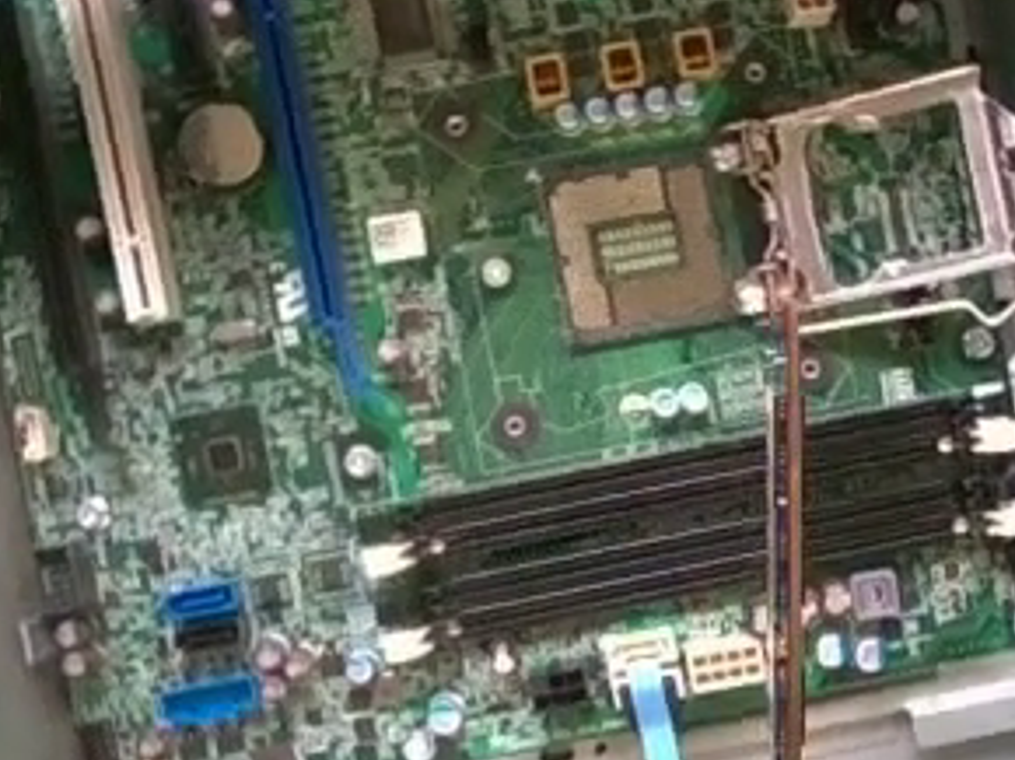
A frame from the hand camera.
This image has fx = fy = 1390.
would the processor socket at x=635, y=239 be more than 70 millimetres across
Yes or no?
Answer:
No
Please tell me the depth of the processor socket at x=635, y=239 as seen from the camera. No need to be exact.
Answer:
~13 inches
